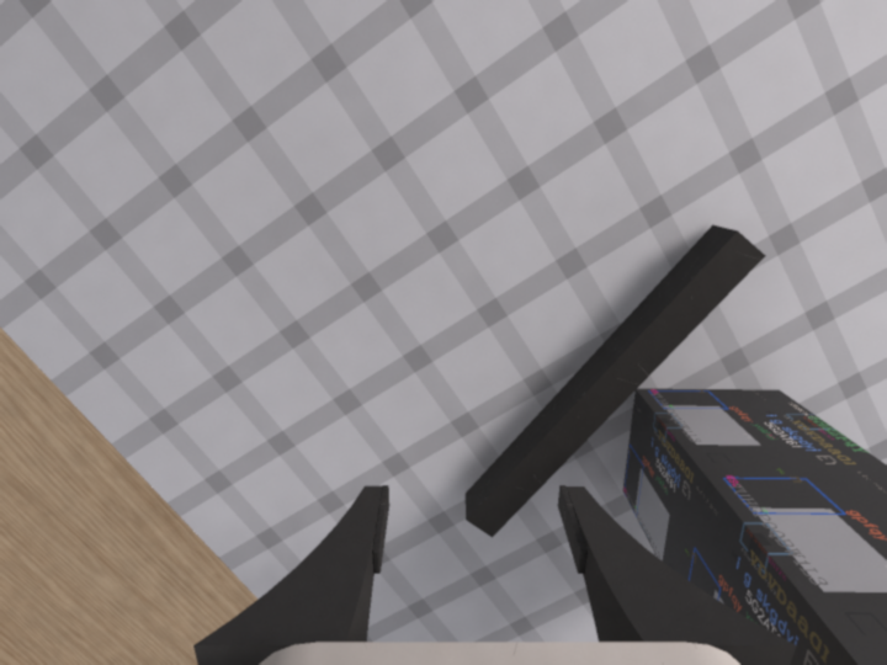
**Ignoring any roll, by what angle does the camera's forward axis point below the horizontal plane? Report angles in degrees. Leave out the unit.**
72

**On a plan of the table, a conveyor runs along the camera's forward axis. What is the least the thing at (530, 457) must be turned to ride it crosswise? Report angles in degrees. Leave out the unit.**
52

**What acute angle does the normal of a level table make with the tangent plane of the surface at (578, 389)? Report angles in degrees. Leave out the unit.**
1

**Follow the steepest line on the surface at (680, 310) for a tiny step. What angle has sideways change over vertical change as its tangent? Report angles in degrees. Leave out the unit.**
90

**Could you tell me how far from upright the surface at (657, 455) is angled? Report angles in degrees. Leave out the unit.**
0

